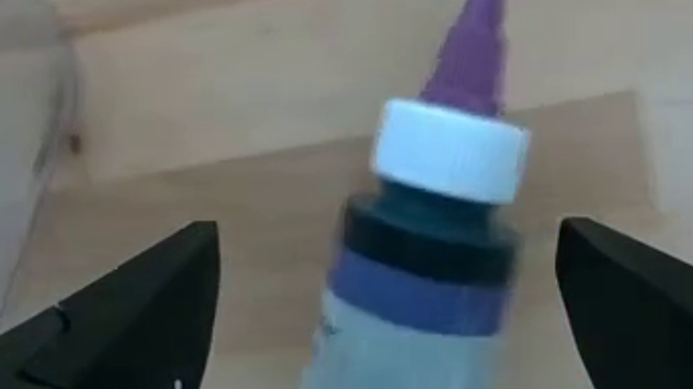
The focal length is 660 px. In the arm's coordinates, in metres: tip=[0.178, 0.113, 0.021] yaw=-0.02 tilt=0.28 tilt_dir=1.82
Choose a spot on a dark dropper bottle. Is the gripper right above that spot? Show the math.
Dark dropper bottle: pixel (410, 298)
Going straight down, the gripper lands at: (406, 260)
Error right in the picture ≈ 0.001 m
Error up in the picture ≈ -0.005 m
Picture right, in the arm's axes = (cos(yaw), sin(yaw)) = (cos(-0.02), sin(-0.02)) = (1.000, -0.020)
Picture up, in the arm's axes = (-sin(yaw), cos(yaw)) = (0.020, 1.000)
Move = error right · picture right + error up · picture up = 0.001 · (1.000, -0.020) + (-0.005) · (0.020, 1.000) = (0.001, -0.005) m
New position = tip + move = (0.178, 0.113) + (0.001, -0.005) = (0.179, 0.108) m
Distance to move = √(0.001² + (-0.005)²) = 0.005 m
Lined up (within 0.02 m)? 0.005 < 0.02, so yes
